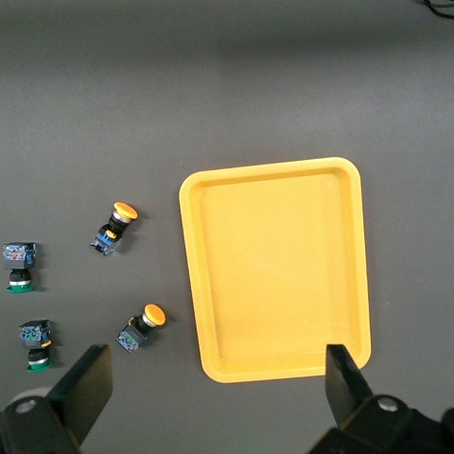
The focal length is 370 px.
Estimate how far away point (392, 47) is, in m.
0.529
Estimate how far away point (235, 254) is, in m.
0.581
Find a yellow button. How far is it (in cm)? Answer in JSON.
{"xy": [153, 312], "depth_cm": 57.9}
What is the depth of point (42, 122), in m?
0.570
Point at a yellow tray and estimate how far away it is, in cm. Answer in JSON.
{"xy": [275, 241], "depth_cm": 57.5}
